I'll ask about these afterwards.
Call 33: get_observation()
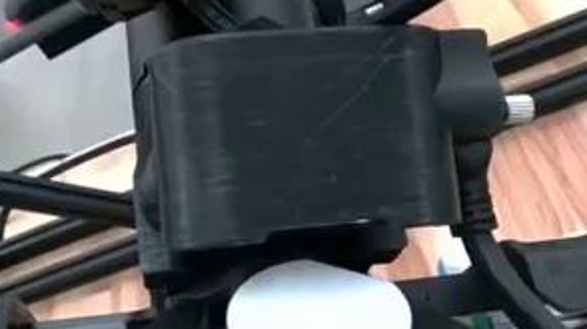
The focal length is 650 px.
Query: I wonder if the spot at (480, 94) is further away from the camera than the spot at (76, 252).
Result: No
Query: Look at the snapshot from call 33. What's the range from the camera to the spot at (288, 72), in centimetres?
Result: 10.0cm
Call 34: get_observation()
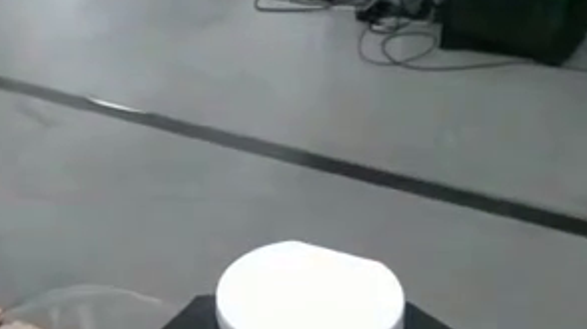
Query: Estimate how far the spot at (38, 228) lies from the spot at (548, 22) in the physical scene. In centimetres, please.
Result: 192.3cm
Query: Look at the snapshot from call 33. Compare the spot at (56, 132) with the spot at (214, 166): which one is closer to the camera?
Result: The spot at (214, 166)
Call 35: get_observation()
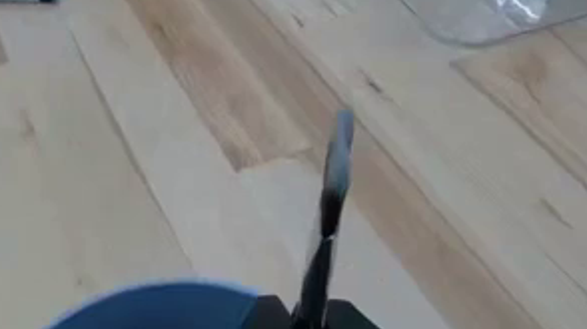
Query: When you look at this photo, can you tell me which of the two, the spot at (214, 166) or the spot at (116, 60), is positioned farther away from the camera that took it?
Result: The spot at (116, 60)
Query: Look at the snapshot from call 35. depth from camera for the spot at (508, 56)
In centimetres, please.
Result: 42.1cm
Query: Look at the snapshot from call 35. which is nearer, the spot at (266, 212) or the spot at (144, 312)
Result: The spot at (144, 312)
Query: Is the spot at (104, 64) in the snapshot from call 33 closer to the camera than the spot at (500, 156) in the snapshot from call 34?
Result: No
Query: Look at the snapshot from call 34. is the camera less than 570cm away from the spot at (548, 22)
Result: Yes
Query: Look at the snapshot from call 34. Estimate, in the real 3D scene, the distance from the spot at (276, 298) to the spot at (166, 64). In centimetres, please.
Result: 255.4cm
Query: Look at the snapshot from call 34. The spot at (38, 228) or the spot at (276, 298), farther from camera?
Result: The spot at (38, 228)
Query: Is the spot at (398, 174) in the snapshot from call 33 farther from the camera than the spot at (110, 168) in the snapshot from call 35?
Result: No
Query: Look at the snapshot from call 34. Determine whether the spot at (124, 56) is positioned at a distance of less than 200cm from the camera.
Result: No
